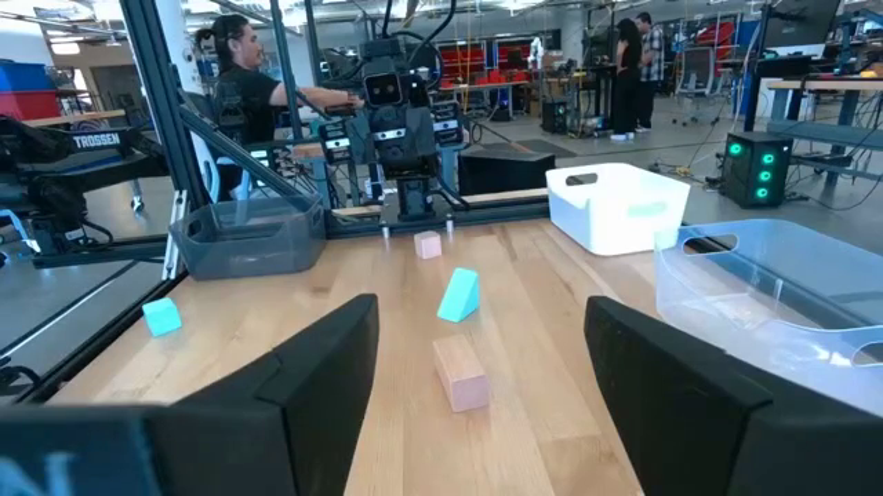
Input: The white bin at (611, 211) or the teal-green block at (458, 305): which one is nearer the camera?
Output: The teal-green block.
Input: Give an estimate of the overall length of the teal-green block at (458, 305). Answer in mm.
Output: Approx. 58 millimetres.
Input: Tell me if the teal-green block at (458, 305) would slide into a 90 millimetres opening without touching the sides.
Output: Yep.
